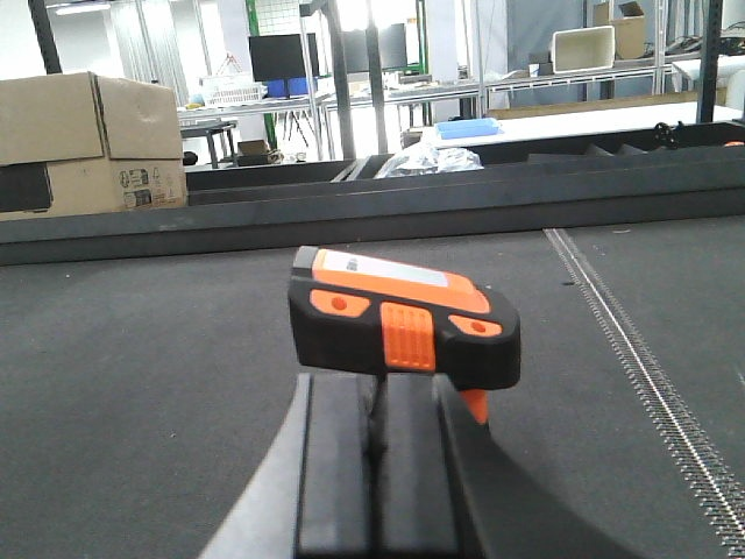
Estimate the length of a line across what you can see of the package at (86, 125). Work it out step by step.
Real span ≈ 21.7 cm
Edges: (83, 73), (93, 212)
Span in pixels = √((93 − 83)² + (212 − 73)²) = 139 px
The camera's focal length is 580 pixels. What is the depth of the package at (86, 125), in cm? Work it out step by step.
Depth = focal length × real span / span in pixels = 580 × 21.7 / 139 = 90.5 cm
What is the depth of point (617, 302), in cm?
60.2
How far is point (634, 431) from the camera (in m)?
0.410
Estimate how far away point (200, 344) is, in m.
0.620
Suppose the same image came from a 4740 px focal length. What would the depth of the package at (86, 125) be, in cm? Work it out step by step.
Depth = focal length × real span / span in pixels = 4740 × 21.7 / 139 = 740.0 cm
